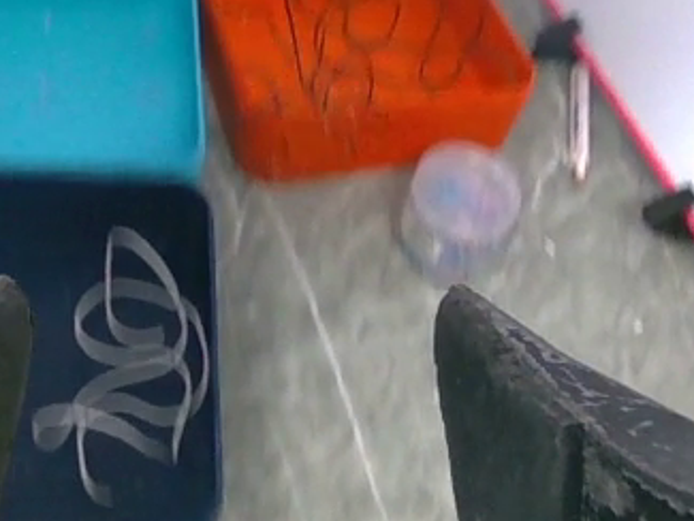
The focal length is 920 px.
From this vantage point, how far off is point [530, 152]? Reply in plain English.
The camera depth at point [530, 152] is 608 mm.
What's the camera's distance to point [528, 515]? Reply in plain English.
Point [528, 515] has a depth from the camera of 101 mm.
What is the true 3D distance from point [682, 280] to point [528, 515]? Reply in plain English.
Measured point to point, point [682, 280] and point [528, 515] are 509 mm apart.
Now find how far point [530, 152] is from point [355, 310]. Reply in plain English.
Straight-line distance, point [355, 310] to point [530, 152]: 176 mm.
How far does point [483, 507] sit from point [88, 280]? Reply in plain English.
The vector from point [88, 280] to point [483, 507] has a length of 400 mm.
